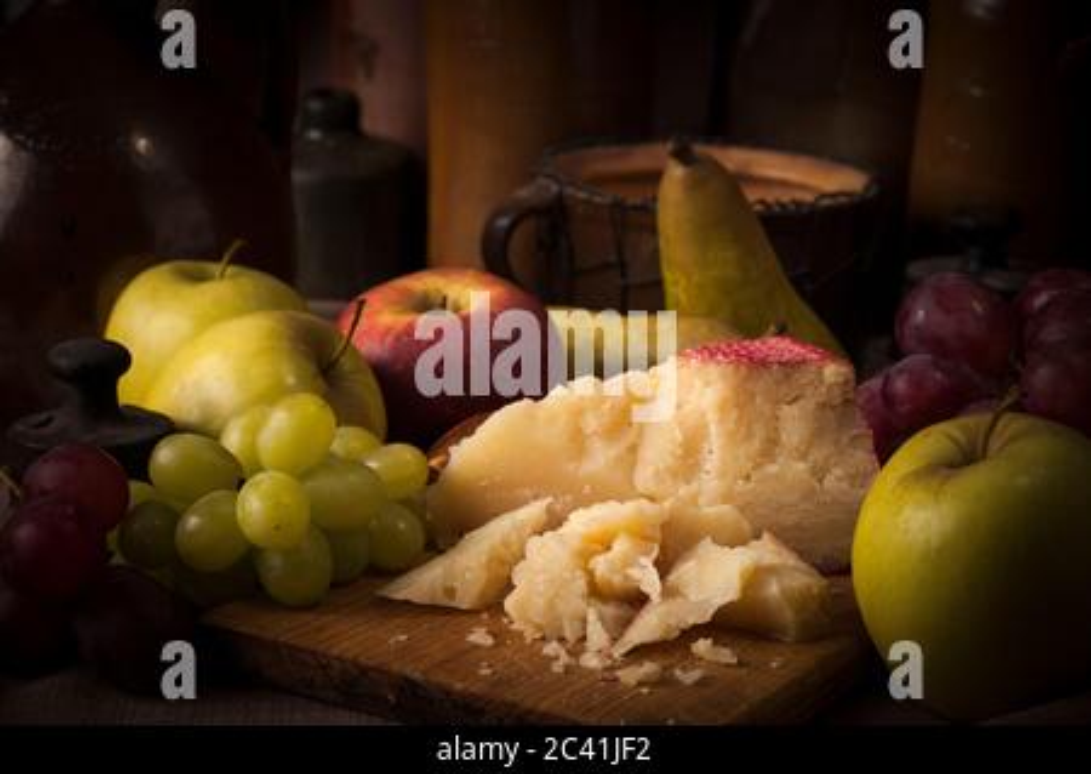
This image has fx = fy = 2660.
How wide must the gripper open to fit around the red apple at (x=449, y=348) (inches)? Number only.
2.7
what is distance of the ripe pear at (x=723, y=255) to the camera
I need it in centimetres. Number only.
95.5
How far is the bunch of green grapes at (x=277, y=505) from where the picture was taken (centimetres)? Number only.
76.5
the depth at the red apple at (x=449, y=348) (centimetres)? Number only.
92.9
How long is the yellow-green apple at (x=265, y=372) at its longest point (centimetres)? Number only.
6.9
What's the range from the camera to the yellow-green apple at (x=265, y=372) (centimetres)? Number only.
84.6
